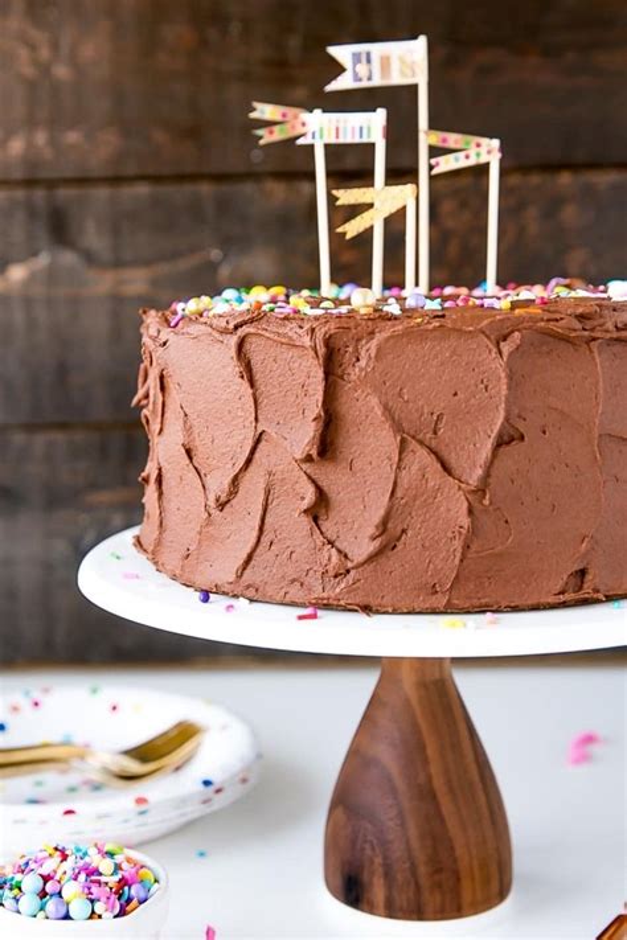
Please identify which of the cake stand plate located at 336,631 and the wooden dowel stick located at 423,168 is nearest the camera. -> The cake stand plate
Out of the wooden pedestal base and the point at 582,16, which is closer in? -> The wooden pedestal base
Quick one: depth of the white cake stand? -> 81.3 cm
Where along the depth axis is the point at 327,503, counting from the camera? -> 75.1 cm
